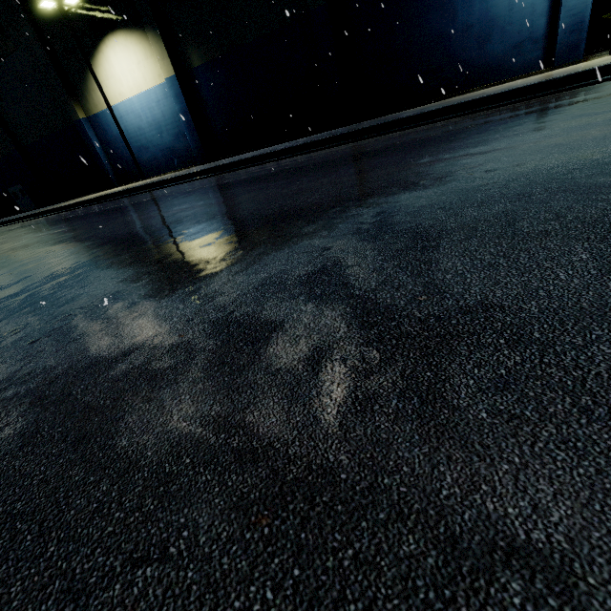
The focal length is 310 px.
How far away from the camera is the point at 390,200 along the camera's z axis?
8.80 ft

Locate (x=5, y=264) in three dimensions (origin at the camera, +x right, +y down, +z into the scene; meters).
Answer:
(-4.98, -0.67, 5.07)

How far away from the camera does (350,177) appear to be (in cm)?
416

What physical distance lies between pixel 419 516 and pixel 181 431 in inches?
28.7

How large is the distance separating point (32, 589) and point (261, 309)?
44.8 inches

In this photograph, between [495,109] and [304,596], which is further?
[495,109]

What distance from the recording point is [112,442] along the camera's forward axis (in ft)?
3.36

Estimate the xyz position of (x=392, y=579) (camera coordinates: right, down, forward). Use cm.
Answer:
(16, 50, 56)

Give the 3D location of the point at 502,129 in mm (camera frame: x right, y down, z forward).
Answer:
(2861, -2556, 4434)

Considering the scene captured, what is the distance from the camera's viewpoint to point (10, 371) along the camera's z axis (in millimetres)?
1661

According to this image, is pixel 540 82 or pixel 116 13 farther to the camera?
pixel 116 13

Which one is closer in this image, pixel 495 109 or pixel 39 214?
pixel 495 109

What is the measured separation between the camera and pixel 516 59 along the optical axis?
1344 centimetres

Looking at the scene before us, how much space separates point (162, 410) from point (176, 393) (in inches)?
3.0

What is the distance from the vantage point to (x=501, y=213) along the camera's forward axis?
1.86 m

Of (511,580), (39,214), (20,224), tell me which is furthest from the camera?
(39,214)

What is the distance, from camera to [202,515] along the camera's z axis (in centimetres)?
74

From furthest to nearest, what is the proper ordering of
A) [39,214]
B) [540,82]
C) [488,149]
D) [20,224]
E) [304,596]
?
[39,214], [20,224], [540,82], [488,149], [304,596]

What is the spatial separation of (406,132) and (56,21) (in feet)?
88.1

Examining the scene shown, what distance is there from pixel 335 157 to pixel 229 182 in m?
2.71

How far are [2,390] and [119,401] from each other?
0.82 m

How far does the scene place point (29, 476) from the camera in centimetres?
99

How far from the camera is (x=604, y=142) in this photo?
2.59m
